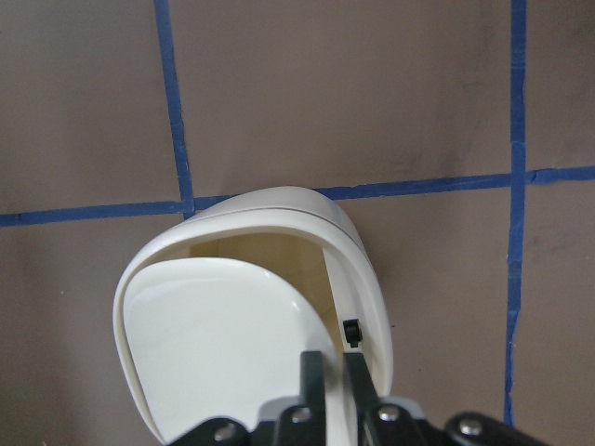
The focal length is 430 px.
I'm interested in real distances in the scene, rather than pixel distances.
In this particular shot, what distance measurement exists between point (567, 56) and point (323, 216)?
0.215 metres

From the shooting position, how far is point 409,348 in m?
0.342

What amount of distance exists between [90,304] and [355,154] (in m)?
0.244

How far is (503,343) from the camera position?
336 millimetres

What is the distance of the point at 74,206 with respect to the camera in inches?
13.02

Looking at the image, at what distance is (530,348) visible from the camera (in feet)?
1.103

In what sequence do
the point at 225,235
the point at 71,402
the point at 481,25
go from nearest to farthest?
the point at 225,235 < the point at 481,25 < the point at 71,402

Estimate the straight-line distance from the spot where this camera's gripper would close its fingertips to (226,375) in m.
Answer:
0.057

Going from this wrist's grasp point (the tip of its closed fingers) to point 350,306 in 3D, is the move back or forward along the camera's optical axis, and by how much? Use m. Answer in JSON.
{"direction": "forward", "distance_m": 0.036}

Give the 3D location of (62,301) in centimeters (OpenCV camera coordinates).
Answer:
(-19.6, 6.7, 35.0)

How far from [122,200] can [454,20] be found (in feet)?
0.886

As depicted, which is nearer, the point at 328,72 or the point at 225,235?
the point at 225,235

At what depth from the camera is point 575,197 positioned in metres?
0.309

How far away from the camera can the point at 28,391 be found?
374 mm

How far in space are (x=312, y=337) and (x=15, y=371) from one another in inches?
12.96

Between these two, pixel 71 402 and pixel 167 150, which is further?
pixel 71 402

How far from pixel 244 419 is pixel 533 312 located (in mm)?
243

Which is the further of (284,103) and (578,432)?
(578,432)

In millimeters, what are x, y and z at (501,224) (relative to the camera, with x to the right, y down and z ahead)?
(146, 3, 316)

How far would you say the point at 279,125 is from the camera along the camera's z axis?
1.016 feet

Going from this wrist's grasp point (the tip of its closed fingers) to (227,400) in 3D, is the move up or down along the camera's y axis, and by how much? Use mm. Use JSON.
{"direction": "down", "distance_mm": 23}

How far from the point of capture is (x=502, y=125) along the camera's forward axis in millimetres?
301

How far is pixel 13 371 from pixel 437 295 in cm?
36.4

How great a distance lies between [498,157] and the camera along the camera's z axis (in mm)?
306

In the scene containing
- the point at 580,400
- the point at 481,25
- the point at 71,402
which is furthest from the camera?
the point at 71,402

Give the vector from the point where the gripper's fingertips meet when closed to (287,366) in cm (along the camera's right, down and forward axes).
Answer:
(-1.7, 0.2, 2.3)

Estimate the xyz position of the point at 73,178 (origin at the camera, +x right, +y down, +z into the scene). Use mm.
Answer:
(-174, -31, 325)
